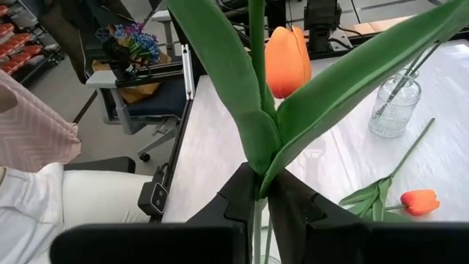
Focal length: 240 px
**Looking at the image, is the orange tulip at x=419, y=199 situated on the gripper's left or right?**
Looks like right.

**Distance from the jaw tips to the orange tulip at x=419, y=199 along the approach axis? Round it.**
About 18 cm along the axis.

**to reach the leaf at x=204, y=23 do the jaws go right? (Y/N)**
N

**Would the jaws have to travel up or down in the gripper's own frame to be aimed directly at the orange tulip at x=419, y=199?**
You'd move down.

